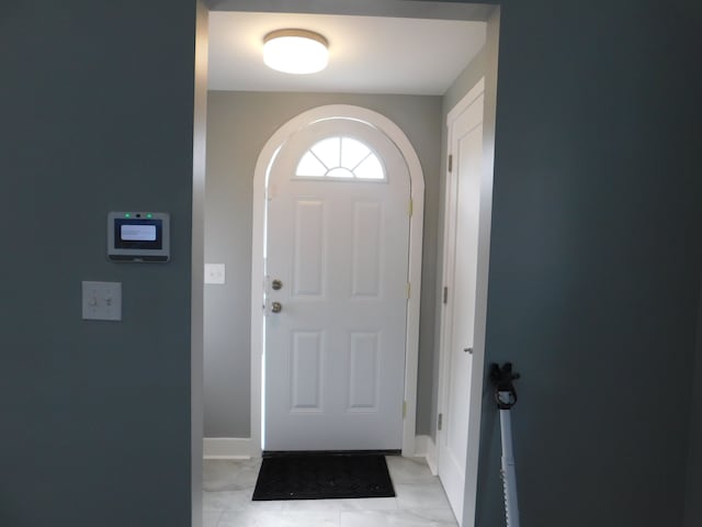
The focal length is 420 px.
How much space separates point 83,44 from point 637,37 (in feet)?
5.24

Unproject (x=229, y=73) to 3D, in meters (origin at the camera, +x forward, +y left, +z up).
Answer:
(2.30, 0.67, 1.04)

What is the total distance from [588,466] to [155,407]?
131 centimetres

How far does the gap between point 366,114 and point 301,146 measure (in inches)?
17.7

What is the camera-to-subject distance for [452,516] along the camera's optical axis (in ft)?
7.01

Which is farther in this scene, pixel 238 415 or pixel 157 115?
pixel 238 415

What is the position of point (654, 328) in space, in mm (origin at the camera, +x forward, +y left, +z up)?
(1278, -924, -199)

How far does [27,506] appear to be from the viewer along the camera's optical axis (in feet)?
4.09

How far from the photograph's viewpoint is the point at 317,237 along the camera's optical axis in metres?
2.62

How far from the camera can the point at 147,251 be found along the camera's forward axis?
1190 millimetres

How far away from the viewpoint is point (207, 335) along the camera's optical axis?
2625mm

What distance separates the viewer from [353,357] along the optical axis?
2.68 meters

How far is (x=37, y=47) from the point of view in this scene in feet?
3.90

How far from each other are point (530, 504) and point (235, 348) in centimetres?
187

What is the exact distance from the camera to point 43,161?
3.94ft

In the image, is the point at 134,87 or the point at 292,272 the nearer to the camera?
the point at 134,87

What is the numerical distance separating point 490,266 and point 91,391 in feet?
4.02

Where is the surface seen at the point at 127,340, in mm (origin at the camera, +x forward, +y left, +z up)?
(1221, 649, -225)

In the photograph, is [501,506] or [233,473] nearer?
[501,506]

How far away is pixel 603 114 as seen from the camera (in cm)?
124

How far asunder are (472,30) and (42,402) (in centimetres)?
207
